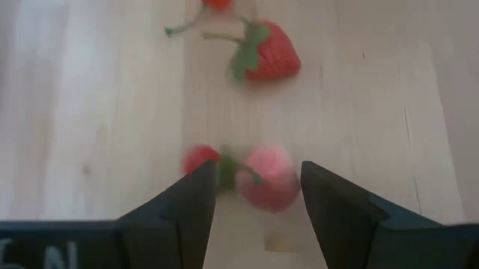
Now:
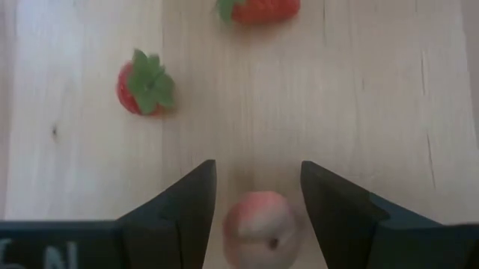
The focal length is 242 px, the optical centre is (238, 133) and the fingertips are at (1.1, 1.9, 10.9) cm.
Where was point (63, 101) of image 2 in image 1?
[95, 142]
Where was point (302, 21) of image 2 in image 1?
[303, 78]
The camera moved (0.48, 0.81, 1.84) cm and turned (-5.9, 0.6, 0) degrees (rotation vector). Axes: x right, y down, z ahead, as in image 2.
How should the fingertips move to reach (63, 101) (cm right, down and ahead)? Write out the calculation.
Same point in image 1: (95, 142)
Lens distortion: small
Without the rotation = (95, 142) rotated by (5.9, -0.6, 0) degrees = (91, 117)
Parallax in x = 91 − 63 = 28 px
Pixels from centre = 91 − 238 = -147 px
Depth = (focal length × move right − pixels from centre × move ahead) ÷ parallax = (242 × 0.48 − (-147) × 1.84) ÷ 28 = (116.16 − (-270.48)) ÷ 28 = 386.64 ÷ 28 = 13.8 cm
Right of the camera = (x − centre x) × depth ÷ focal length = (63 − 238) × 13.8 ÷ 242 = -10.0 cm
Down from the camera = (y − centre y) × depth ÷ focal length = (101 − 133) × 13.8 ÷ 242 = -1.8 cm
From the fingertips = (right, down, depth) − fingertips = (-10.0, -1.8, 13.8) − (1.1, 1.9, 10.9) = (-11.1, -3.7, 2.9) cm
If I closed now, would that point be between the fingertips? no
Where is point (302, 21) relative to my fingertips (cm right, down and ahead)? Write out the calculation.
Same point in image 1: (303, 78)
Lens distortion: small
Without the rotation = (303, 78) rotated by (5.9, -0.6, 0) degrees = (302, 51)
Parallax in y = 51 − 21 = 30 px
Pixels from centre = 51 − 133 = -82 px
Depth = (focal length × move down − pixels from centre × move ahead) ÷ parallax = (242 × 0.81 − (-82) × 1.84) ÷ 30 = (196.02 − (-150.88)) ÷ 30 = 346.9 ÷ 30 = 11.6 cm
Right of the camera = (x − centre x) × depth ÷ focal length = (302 − 238) × 11.6 ÷ 242 = 3.1 cm
Down from the camera = (y − centre y) × depth ÷ focal length = (21 − 133) × 11.6 ÷ 242 = -5.4 cm
From the fingertips = (right, down, depth) − fingertips = (3.1, -5.4, 11.6) − (1.1, 1.9, 10.9) = (2.0, -7.3, 0.7) cm
If I closed now, would that point be between the fingertips? no
